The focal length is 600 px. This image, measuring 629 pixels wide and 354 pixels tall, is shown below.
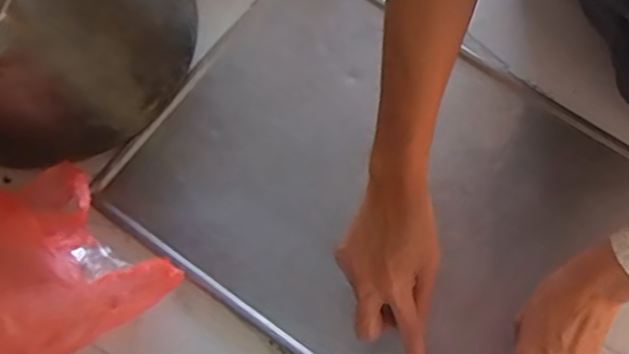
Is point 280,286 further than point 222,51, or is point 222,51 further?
point 222,51

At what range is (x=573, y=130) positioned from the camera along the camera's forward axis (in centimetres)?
54.7

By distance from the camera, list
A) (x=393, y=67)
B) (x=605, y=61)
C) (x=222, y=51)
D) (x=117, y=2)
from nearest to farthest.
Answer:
(x=393, y=67) → (x=117, y=2) → (x=605, y=61) → (x=222, y=51)

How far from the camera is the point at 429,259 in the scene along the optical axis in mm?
446

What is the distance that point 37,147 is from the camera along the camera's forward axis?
1.916 ft

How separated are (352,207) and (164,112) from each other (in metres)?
0.204

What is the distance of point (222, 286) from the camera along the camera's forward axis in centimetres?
54.8

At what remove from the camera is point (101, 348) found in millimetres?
556

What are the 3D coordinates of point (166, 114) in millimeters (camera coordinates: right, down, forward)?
(-135, -58, 625)

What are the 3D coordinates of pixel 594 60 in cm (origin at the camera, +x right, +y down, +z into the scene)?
(28.2, -11.9, 56.6)

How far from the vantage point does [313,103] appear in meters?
0.610

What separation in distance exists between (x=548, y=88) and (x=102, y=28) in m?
0.391

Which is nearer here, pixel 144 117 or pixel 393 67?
pixel 393 67

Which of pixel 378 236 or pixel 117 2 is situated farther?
pixel 117 2

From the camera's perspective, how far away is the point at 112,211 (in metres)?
0.602

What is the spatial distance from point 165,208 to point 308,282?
0.489 ft

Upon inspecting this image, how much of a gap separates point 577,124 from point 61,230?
457 millimetres

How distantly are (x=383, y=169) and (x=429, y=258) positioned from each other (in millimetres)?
76

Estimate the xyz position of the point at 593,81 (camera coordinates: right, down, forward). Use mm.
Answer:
(279, -97, 560)

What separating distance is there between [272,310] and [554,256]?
0.842 feet

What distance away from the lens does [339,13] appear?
63.6 cm

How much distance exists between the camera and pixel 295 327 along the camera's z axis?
52.7cm

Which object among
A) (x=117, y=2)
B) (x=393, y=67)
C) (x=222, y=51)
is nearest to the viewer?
(x=393, y=67)
